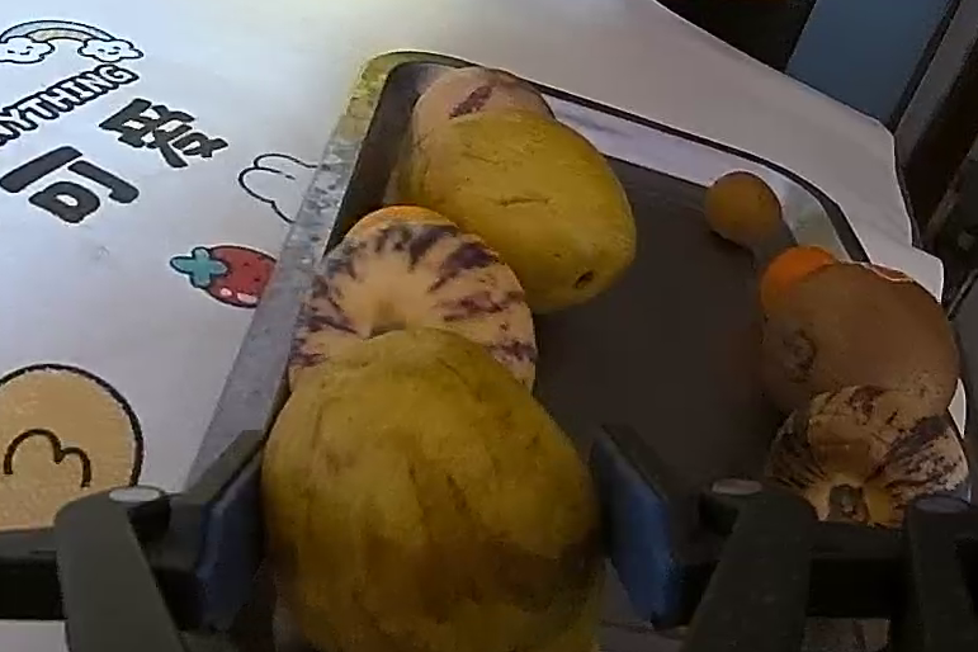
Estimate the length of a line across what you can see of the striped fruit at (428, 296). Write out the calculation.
Real size ≈ 4.3 cm
Edges: (304, 296), (524, 297)
Size in the image = √((524 − 304)² + (297 − 296)²) = 220 px
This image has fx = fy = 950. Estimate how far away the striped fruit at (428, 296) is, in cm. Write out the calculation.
Distance = focal length × real size / size in the image = 950 × 4.3 / 220 = 18.6 cm
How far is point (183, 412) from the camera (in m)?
0.194
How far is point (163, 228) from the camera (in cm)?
24.7
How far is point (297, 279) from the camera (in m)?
0.223
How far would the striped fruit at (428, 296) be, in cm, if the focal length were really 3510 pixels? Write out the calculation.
Distance = focal length × real size / size in the image = 3510 × 4.3 / 220 = 68.6 cm
